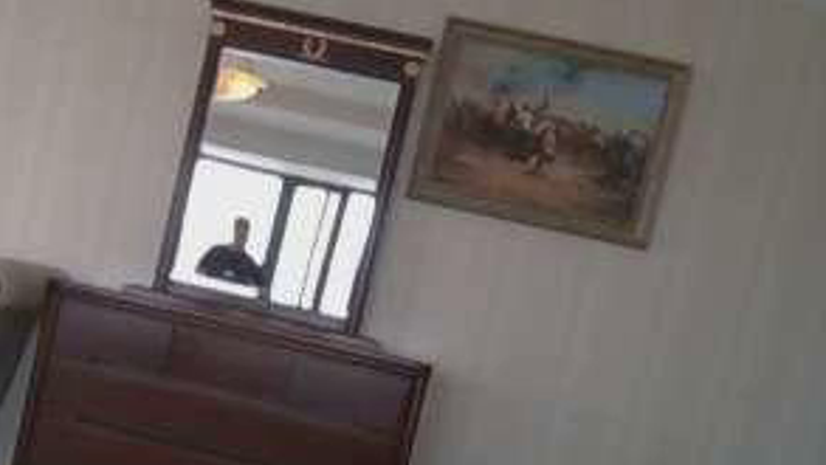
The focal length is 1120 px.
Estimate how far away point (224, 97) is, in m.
3.65
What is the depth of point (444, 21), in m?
3.61
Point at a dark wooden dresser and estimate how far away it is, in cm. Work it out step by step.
Location: (266, 418)
Edge pixels: (35, 375), (411, 448)
Apparent span = sqrt((411 - 35)^2 + (448 - 375)^2) = 383 px
Physical span: about 112.6 cm
Depth = focal length * physical span / apparent span = 1120 * 112.6 / 383 = 329.3 cm
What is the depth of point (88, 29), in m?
3.71
